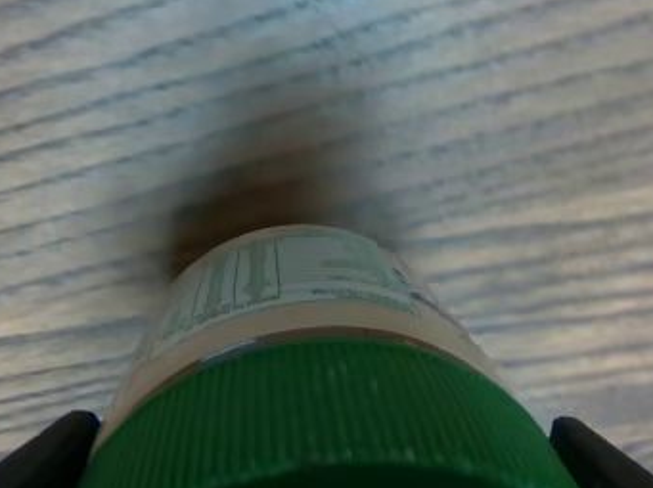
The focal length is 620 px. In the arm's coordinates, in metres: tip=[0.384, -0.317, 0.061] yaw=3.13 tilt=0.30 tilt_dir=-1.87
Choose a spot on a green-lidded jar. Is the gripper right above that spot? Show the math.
Green-lidded jar: pixel (322, 446)
Where the gripper would land: (292, 320)
Gap right in the picture ≈ -0.002 m
Gap up in the picture ≈ 0.019 m (as if seen from straight overhead; perspective puts the point's pixel below the landing spot)
Picture right, in the arm's axes = (cos(yaw), sin(yaw)) = (cos(3.13), sin(3.13)) = (-1.000, 0.012)
Picture up, in the arm's axes = (-sin(yaw), cos(yaw)) = (-0.012, -1.000)
Move = gap right × picture right + gap up × picture up = -0.002 × (-1.000, 0.012) + 0.019 × (-0.012, -1.000) = (0.002, -0.019) m
Target = tip + move = (0.384, -0.317) + (0.002, -0.019) = (0.386, -0.336) m
Length of the move = √(0.002² + (-0.019)²) = 0.019 m
Lined up (within 0.02 m)? 0.019 < 0.02, so yes
